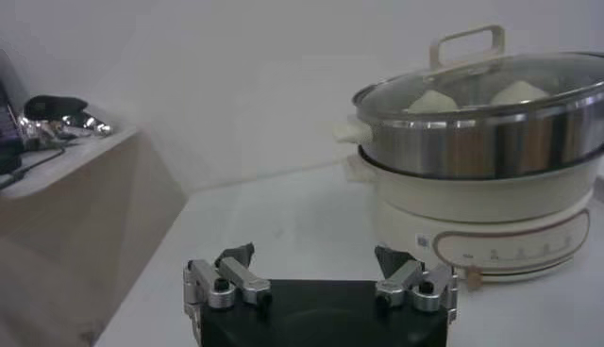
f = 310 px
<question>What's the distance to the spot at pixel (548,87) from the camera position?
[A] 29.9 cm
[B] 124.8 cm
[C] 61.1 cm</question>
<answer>A</answer>
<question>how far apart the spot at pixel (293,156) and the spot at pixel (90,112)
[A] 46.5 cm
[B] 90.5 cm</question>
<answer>A</answer>
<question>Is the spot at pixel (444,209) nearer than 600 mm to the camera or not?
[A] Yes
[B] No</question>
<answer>A</answer>
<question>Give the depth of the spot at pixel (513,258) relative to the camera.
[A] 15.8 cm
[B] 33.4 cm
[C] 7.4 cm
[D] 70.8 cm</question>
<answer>B</answer>
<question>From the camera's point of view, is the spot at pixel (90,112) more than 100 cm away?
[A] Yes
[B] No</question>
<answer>B</answer>
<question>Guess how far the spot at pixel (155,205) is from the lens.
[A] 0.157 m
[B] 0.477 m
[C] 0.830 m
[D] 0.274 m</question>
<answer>C</answer>
